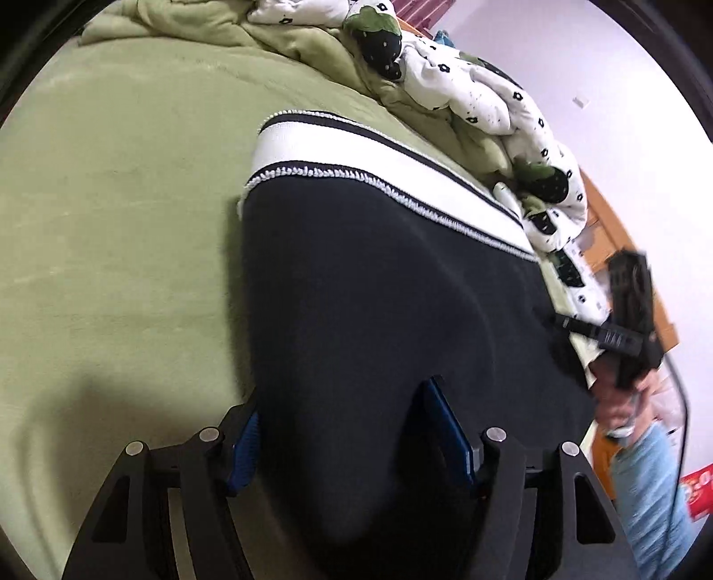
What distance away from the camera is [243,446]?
73 mm

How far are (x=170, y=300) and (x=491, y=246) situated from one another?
0.225 metres

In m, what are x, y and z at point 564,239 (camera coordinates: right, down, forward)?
(0.612, -0.204, 0.596)

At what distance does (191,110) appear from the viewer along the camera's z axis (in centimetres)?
16.4

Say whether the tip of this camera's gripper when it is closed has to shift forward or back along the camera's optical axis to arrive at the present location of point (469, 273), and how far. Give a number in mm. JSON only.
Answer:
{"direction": "forward", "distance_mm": 42}

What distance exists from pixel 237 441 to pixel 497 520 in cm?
7.3

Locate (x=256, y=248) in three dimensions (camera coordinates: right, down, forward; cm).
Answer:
(-4.0, -2.6, 10.8)

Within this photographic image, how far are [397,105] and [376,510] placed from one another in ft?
2.154

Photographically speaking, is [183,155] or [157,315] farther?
[183,155]

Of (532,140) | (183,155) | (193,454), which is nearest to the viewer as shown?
(193,454)

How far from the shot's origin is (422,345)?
122mm

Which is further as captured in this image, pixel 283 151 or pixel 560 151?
pixel 560 151

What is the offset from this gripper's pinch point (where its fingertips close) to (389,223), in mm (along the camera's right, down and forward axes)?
(20, -79, 4)

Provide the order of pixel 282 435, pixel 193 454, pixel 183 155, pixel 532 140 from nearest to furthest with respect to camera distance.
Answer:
pixel 193 454, pixel 282 435, pixel 183 155, pixel 532 140

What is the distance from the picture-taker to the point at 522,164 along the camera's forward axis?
52.7 centimetres

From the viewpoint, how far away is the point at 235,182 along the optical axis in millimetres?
154

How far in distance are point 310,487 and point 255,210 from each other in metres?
0.113

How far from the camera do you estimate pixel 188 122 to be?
0.156 meters

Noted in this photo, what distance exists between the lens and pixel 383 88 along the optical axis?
442 mm

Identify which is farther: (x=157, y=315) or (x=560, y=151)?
(x=560, y=151)

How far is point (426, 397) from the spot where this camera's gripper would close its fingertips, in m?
0.039

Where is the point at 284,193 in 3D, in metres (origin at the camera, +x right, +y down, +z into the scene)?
(-0.030, -0.051, 0.110)

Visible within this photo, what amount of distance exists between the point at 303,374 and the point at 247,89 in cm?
33.5

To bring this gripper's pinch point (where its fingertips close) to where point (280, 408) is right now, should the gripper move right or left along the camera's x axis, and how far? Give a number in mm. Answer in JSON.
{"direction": "left", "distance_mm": 25}

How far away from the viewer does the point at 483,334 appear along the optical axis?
0.149 metres

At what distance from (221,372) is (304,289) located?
0.049m

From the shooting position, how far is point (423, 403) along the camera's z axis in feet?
0.355
